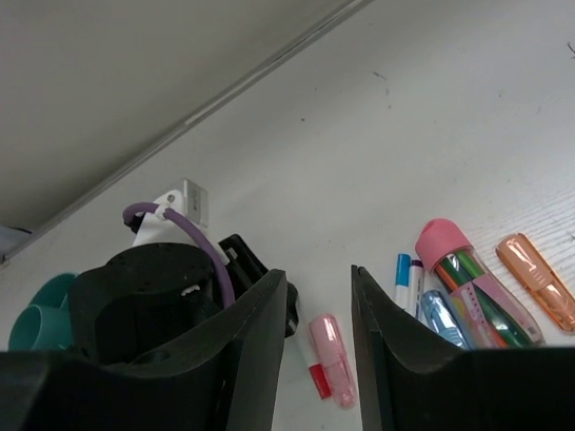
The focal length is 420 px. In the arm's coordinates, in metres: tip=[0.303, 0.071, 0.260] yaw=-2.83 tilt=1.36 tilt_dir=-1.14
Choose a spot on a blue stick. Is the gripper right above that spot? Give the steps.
Blue stick: at (441, 320)
Going straight down, the gripper lands at: (474, 358)
Gap right in the picture ≈ -0.019 m
Gap up in the picture ≈ 0.029 m
Picture right, in the arm's axes = (cos(yaw), sin(yaw)) = (cos(-2.83), sin(-2.83)) = (-0.952, -0.307)
Picture up, in the arm's axes = (-sin(yaw), cos(yaw)) = (0.307, -0.952)
Move = gap right × picture right + gap up × picture up = -0.019 × (-0.952, -0.307) + 0.029 × (0.307, -0.952) = (0.027, -0.022) m
New position = tip + move = (0.303, 0.071) + (0.027, -0.022) = (0.330, 0.049) m
Distance to move = √(0.027² + (-0.022)²) = 0.035 m
Lined up (within 0.02 m)? 0.035 ≥ 0.02, so no
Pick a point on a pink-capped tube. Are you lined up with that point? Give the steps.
Pink-capped tube: at (457, 268)
Going straight down, the gripper lands at: (474, 358)
Gap right in the picture ≈ 0.006 m (measured in the arm's xy plane; from this camera angle, the point appears left of the landing spot)
Gap up in the picture ≈ 0.062 m
Picture right, in the arm's axes = (cos(yaw), sin(yaw)) = (cos(-2.83), sin(-2.83)) = (-0.952, -0.307)
Picture up, in the arm's axes = (-sin(yaw), cos(yaw)) = (0.307, -0.952)
Move = gap right × picture right + gap up × picture up = 0.006 × (-0.952, -0.307) + 0.062 × (0.307, -0.952) = (0.013, -0.061) m
New position = tip + move = (0.303, 0.071) + (0.013, -0.061) = (0.316, 0.010) m
Distance to move = √(0.013² + (-0.061)²) = 0.062 m
Lined up (within 0.02 m)? 0.062 ≥ 0.02, so no
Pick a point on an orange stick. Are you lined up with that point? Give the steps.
Orange stick: at (539, 295)
Going straight down, the gripper lands at: (474, 358)
Gap right in the picture ≈ 0.059 m
Gap up in the picture ≈ 0.039 m
Picture right, in the arm's axes = (cos(yaw), sin(yaw)) = (cos(-2.83), sin(-2.83)) = (-0.952, -0.307)
Picture up, in the arm's axes = (-sin(yaw), cos(yaw)) = (0.307, -0.952)
Move = gap right × picture right + gap up × picture up = 0.059 × (-0.952, -0.307) + 0.039 × (0.307, -0.952) = (-0.044, -0.055) m
New position = tip + move = (0.303, 0.071) + (-0.044, -0.055) = (0.259, 0.016) m
Distance to move = √((-0.044)² + (-0.055)²) = 0.070 m
Lined up (within 0.02 m)? 0.070 ≥ 0.02, so no
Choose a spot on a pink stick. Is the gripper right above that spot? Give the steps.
Pink stick: at (332, 357)
Going straight down, the gripper lands at: (474, 358)
Gap right in the picture ≈ -0.124 m
Gap up in the picture ≈ 0.009 m
Picture right, in the arm's axes = (cos(yaw), sin(yaw)) = (cos(-2.83), sin(-2.83)) = (-0.952, -0.307)
Picture up, in the arm's axes = (-sin(yaw), cos(yaw)) = (0.307, -0.952)
Move = gap right × picture right + gap up × picture up = -0.124 × (-0.952, -0.307) + 0.009 × (0.307, -0.952) = (0.121, 0.029) m
New position = tip + move = (0.303, 0.071) + (0.121, 0.029) = (0.424, 0.100) m
Distance to move = √(0.121² + 0.029²) = 0.124 m
Lined up (within 0.02 m)? 0.124 ≥ 0.02, so no
